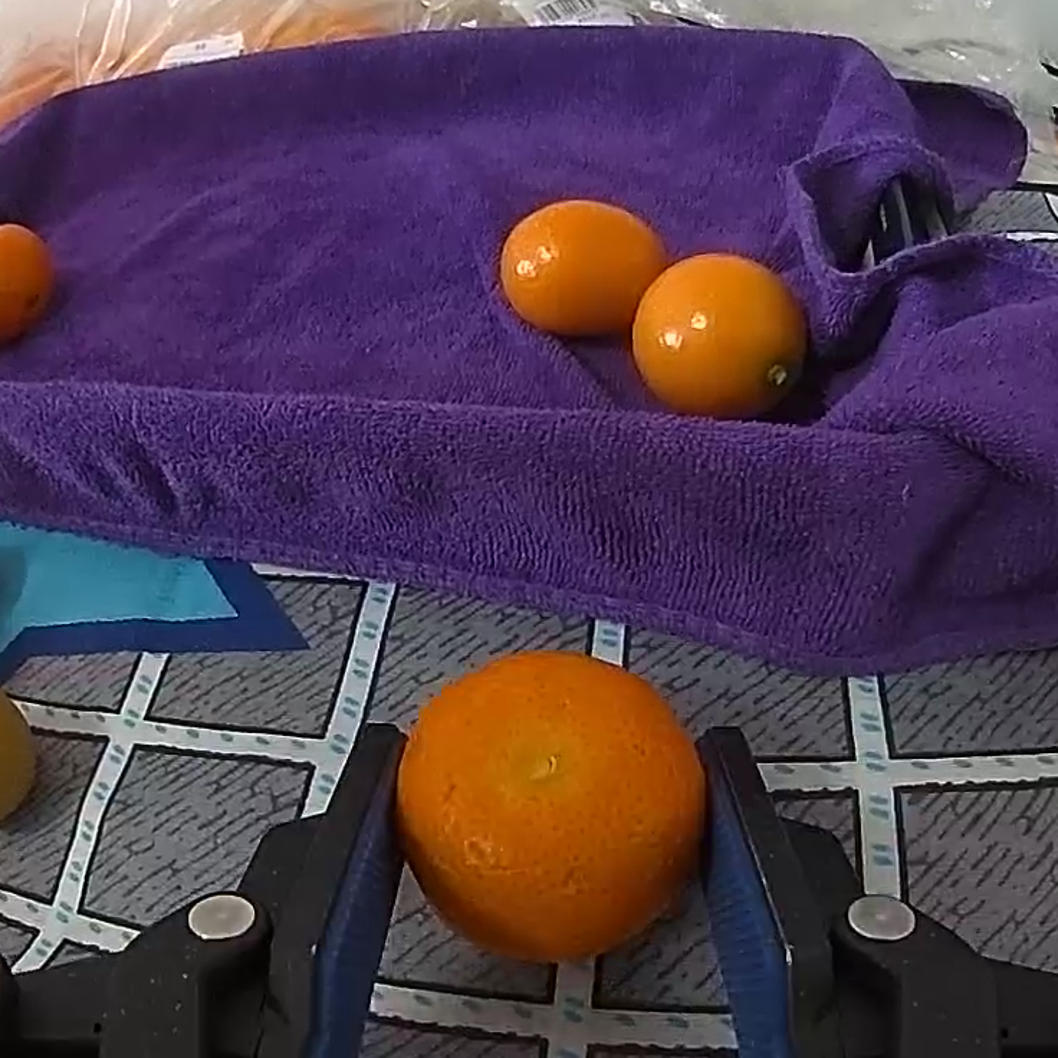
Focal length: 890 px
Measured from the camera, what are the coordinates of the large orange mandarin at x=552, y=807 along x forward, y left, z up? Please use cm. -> (9.6, 0.0, -3.2)
